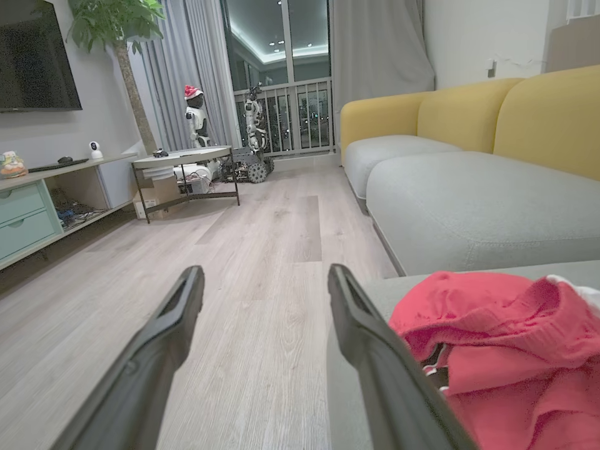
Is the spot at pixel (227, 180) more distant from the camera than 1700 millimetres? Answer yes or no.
yes

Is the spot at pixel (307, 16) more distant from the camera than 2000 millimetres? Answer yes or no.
yes

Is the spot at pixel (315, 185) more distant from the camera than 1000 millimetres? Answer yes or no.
yes

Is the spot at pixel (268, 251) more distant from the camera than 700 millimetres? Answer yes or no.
yes

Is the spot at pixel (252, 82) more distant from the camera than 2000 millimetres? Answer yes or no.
yes

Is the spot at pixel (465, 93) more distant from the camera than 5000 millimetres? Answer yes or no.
no

